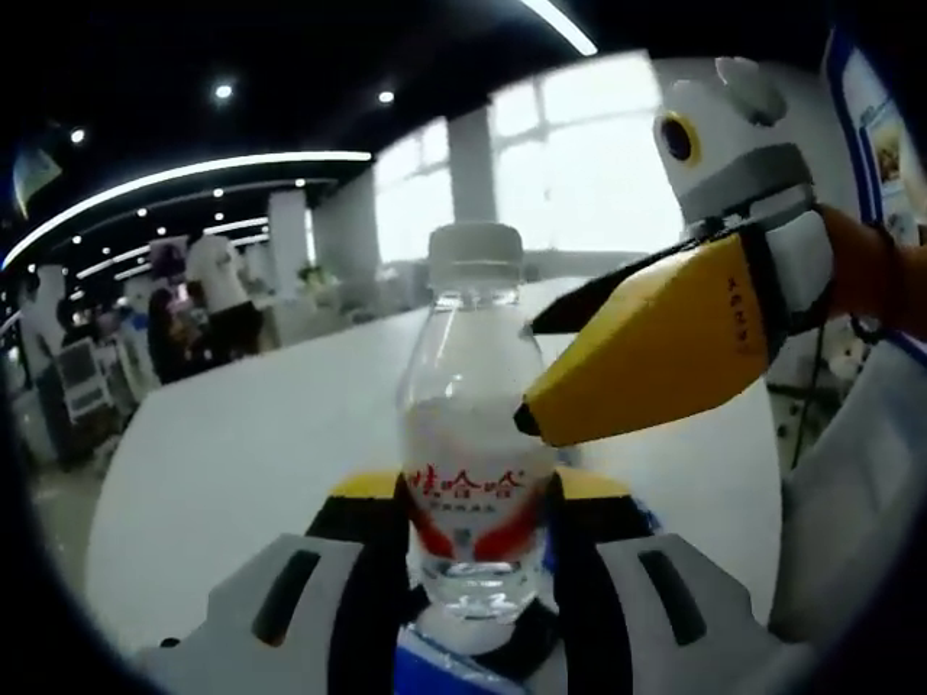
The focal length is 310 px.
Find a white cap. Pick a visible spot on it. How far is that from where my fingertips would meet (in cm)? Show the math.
Where the fingertips would meet: pixel (470, 458), depth ≈ 12.4 cm
White cap: pixel (465, 249), depth ≈ 9.1 cm
Forward = object depth - fingertip depth = 9.1 - 12.4 = -3.3 cm
Right of the fingertips ≈ -0.1 cm
Down from the fingertips ≈ -7.8 cm
Straight-line distance = sqrt(forward^2 + right^2 + down^2) = sqrt((-3.3)^2 + (-0.1)^2 + (-7.8)^2) = 8.5 cm
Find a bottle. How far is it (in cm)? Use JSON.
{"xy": [478, 477], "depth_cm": 8.4}
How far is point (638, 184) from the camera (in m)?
1.85
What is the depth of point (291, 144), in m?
2.98
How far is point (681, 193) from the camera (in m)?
0.12
